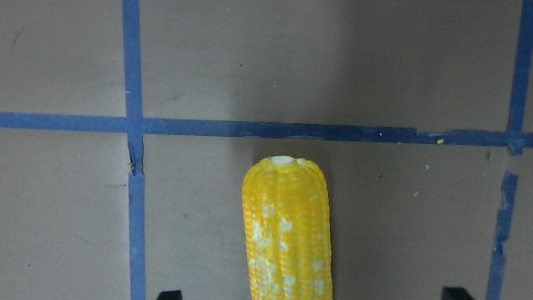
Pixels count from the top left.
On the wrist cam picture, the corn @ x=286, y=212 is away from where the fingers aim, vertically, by 16 millimetres up.
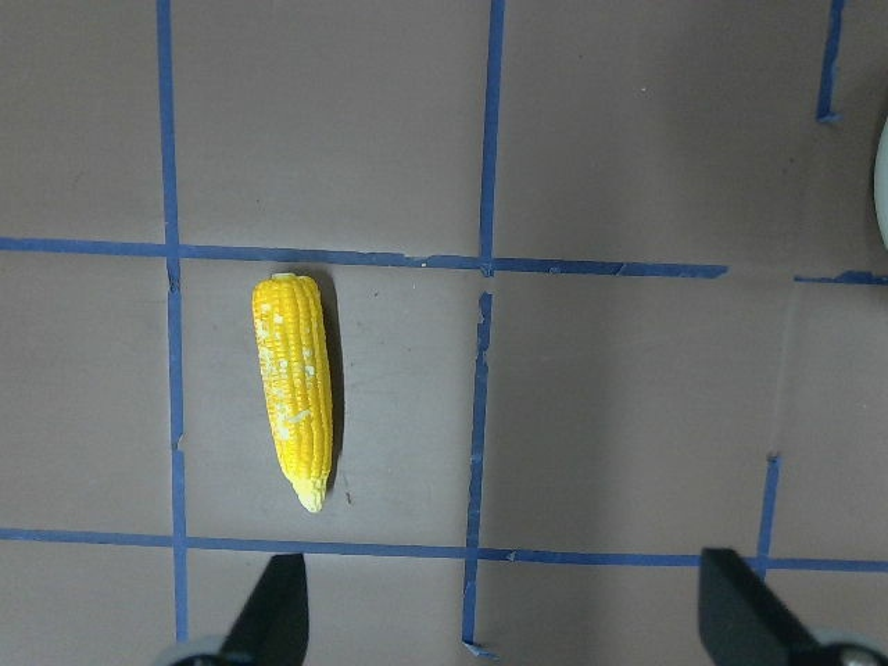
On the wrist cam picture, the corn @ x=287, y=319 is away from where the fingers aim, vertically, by 36 millimetres up.
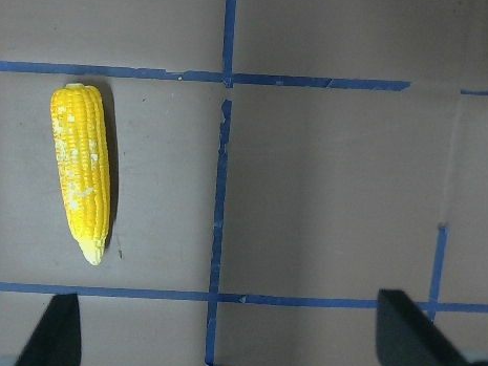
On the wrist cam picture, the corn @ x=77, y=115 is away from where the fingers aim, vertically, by 37 millimetres up.
